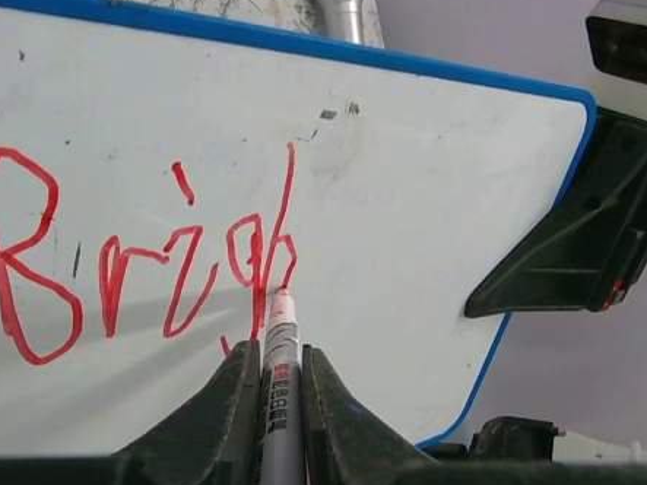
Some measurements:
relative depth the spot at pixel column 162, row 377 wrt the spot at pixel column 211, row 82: 3 centimetres.
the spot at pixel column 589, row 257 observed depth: 31 centimetres.
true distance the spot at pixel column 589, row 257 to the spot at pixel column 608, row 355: 52 centimetres.
